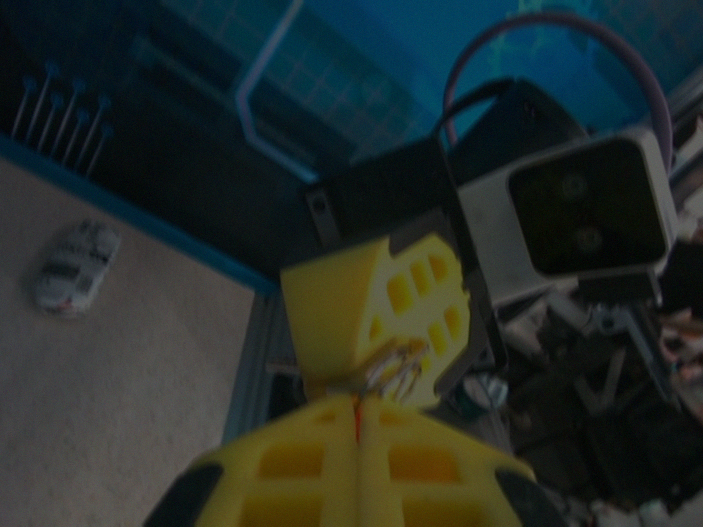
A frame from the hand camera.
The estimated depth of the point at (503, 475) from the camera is 6.1 centimeters.
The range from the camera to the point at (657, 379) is 58.4 centimeters.
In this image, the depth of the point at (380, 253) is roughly 11.2 centimeters.
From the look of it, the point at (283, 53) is 58.8 centimeters from the camera.
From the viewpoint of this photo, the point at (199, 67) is 59.4 centimeters away.
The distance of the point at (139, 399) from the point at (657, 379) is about 67.0 centimeters.
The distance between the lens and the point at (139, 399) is 48.0 centimeters.
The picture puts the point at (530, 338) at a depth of 139.6 centimeters.
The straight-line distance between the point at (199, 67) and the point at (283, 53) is 12.1 centimeters.
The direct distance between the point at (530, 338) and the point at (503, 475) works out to 146.5 centimeters.
